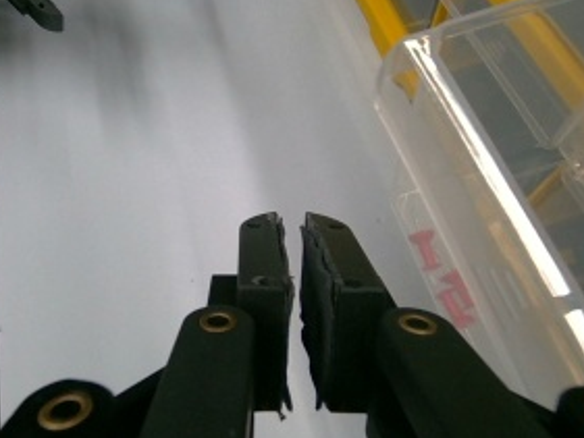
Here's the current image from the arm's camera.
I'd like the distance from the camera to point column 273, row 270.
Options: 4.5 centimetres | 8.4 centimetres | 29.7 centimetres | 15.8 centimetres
8.4 centimetres
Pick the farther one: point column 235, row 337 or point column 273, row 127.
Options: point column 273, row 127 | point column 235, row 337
point column 273, row 127
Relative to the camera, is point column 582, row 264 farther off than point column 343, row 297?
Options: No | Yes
Yes
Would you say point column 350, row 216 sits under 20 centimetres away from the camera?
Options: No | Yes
No
